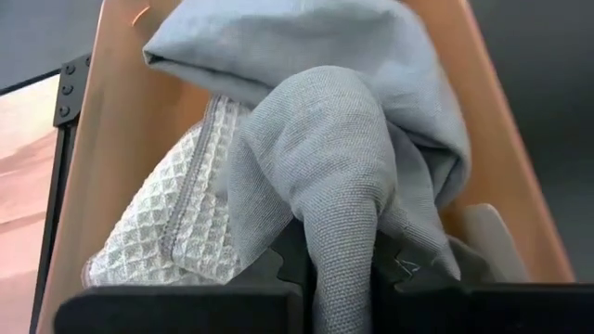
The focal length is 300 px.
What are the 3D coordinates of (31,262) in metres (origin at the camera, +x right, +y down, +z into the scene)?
(-0.196, 0.067, 0.217)

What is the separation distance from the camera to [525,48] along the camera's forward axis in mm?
173

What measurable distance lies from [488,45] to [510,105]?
4.2 cm

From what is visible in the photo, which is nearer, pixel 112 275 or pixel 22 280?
pixel 112 275

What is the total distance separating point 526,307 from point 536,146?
6.14 inches

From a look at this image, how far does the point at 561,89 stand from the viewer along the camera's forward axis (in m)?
0.160

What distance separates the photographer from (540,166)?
15.1 centimetres

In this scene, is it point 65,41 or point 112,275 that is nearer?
point 112,275

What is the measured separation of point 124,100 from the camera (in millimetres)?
178

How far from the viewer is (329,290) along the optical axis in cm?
6.7

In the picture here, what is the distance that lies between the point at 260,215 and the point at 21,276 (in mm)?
221

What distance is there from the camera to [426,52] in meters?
0.117

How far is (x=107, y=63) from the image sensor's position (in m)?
0.172

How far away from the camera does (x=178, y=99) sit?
8.46 inches

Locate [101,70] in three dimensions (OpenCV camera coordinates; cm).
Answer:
(-11.3, -5.6, 16.9)

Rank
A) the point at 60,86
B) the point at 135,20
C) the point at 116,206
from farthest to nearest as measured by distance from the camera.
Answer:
the point at 60,86 → the point at 135,20 → the point at 116,206

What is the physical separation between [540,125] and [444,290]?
6.48 inches
